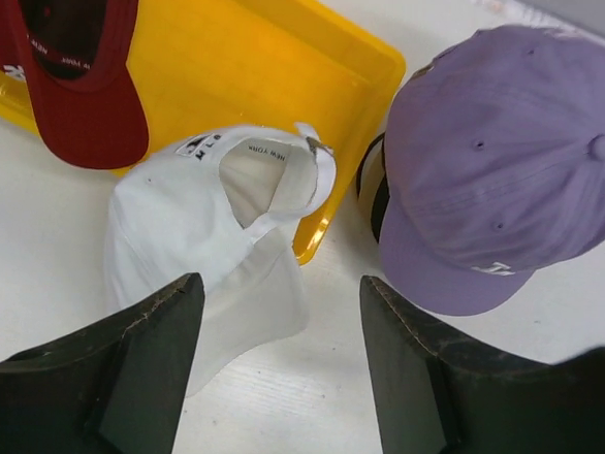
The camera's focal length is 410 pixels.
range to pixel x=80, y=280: 42.0 centimetres
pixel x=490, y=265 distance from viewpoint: 31.3 centimetres
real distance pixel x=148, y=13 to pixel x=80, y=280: 29.5 centimetres
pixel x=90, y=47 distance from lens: 41.1 centimetres
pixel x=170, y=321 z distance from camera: 11.2 centimetres
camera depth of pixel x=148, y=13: 43.7 centimetres
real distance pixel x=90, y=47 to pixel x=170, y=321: 40.7 centimetres
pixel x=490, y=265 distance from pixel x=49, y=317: 42.8 centimetres
